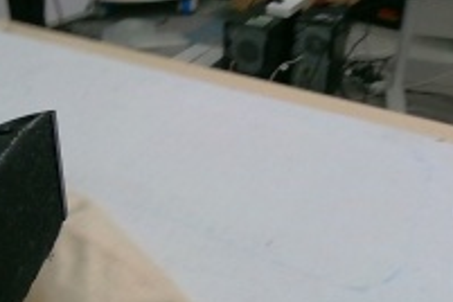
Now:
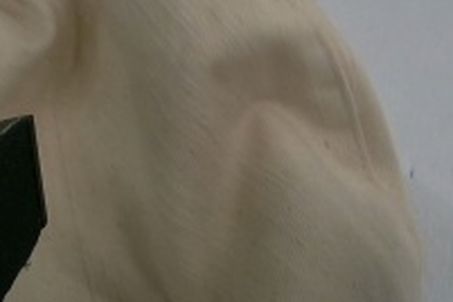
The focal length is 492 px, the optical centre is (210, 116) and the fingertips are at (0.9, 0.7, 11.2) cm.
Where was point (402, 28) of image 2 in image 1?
[260, 289]
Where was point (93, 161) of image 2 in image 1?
out of view
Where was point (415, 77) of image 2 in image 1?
out of view
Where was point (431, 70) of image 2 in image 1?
out of view
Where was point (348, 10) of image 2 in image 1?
[223, 282]
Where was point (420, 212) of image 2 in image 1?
out of view
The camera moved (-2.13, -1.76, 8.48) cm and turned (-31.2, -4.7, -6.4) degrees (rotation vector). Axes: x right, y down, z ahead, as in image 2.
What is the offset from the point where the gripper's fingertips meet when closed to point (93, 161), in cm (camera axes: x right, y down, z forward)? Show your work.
Same point in image 1: out of view, so can't triangulate
Estimated depth ≈ 13.8 cm
Right of the camera = (x − centre x) × depth ÷ focal length = (93 − 210) × 13.8 ÷ 492 = -3.3 cm
Down from the camera = (y − centre y) × depth ÷ focal length = (161 − 116) × 13.8 ÷ 492 = 1.3 cm
Offset = (right, down, depth) − fingertips = (-3.3, 1.3, 13.8) − (0.9, 0.7, 11.2) = (-4.2, 0.6, 2.6) cm
Would closing now pinch that exact spot? no
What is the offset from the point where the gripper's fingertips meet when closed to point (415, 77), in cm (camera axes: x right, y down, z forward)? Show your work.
Same point in image 1: out of view, so can't triangulate
Estimated depth ≈ 17.5 cm
Right of the camera = (x − centre x) × depth ÷ focal length = (415 − 210) × 17.5 ÷ 492 = 7.3 cm
Down from the camera = (y − centre y) × depth ÷ focal length = (77 − 116) × 17.5 ÷ 492 = -1.4 cm
Offset = (right, down, depth) − fingertips = (7.3, -1.4, 17.5) − (0.9, 0.7, 11.2) = (6.4, -2.1, 6.3) cm
Would closing now pinch that exact spot? no
